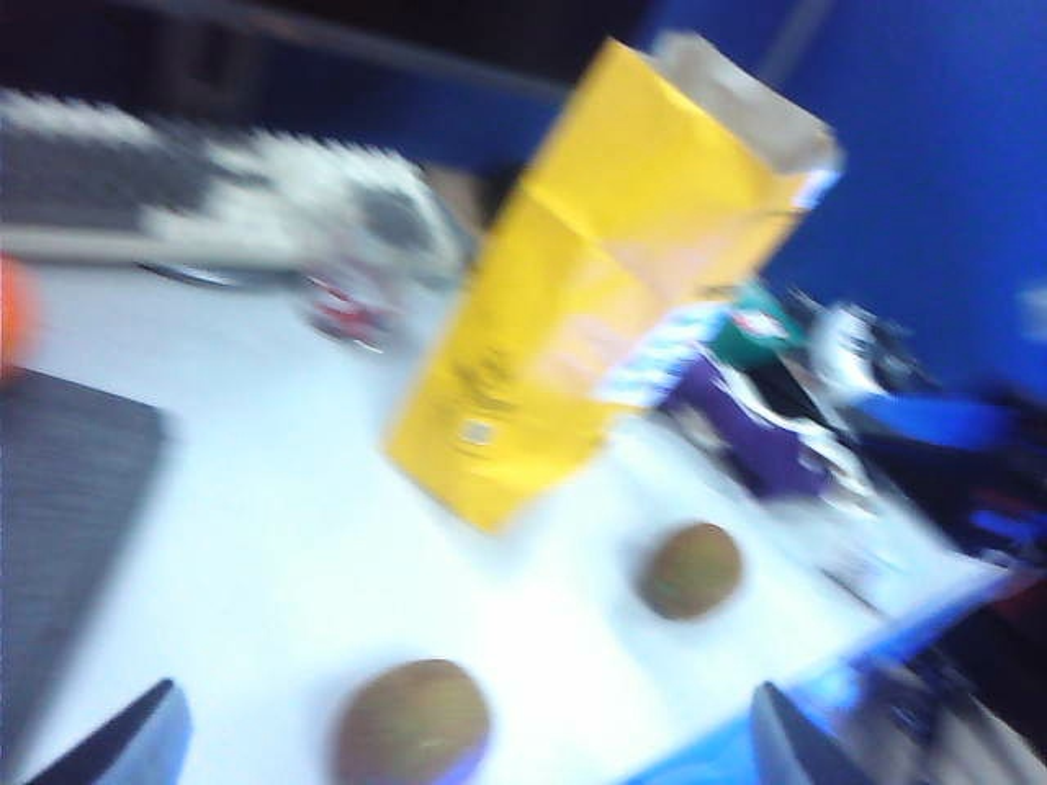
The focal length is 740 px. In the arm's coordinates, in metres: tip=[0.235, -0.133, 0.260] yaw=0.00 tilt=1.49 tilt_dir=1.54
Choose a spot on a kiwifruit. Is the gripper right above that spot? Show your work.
Kiwifruit: at (687, 569)
Going straight down, the gripper lands: below the picture
Offset right in the picture ≈ 0.182 m
Offset up in the picture ≈ 0.258 m
Picture right, in the arm's axes = (cos(yaw), sin(yaw)) = (cos(0.00), sin(0.00)) = (1.000, 0.000)
Picture up, in the arm's axes = (-sin(yaw), cos(yaw)) = (0.000, 1.000)
Move = offset right · picture right + offset up · picture up = 0.182 · (1.000, 0.000) + 0.258 · (0.000, 1.000) = (0.182, 0.258) m
Goal = tip + move = (0.235, -0.133) + (0.182, 0.258) = (0.417, 0.125) m
Distance to move = √(0.182² + 0.258²) = 0.316 m
Lined up (within 0.02 m)? 0.316 ≥ 0.02, so no
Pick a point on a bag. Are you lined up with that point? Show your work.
Bag: at (606, 278)
Going straight down, the gripper lands: below the picture
Offset right in the picture ≈ 0.061 m
Offset up in the picture ≈ 0.268 m
Picture right, in the arm's axes = (cos(yaw), sin(yaw)) = (cos(0.00), sin(0.00)) = (1.000, 0.000)
Picture up, in the arm's axes = (-sin(yaw), cos(yaw)) = (0.000, 1.000)
Move = offset right · picture right + offset up · picture up = 0.061 · (1.000, 0.000) + 0.268 · (0.000, 1.000) = (0.061, 0.268) m
Goal = tip + move = (0.235, -0.133) + (0.061, 0.268) = (0.296, 0.135) m
Distance to move = √(0.061² + 0.268²) = 0.275 m
Lined up (within 0.02 m)? 0.275 ≥ 0.02, so no
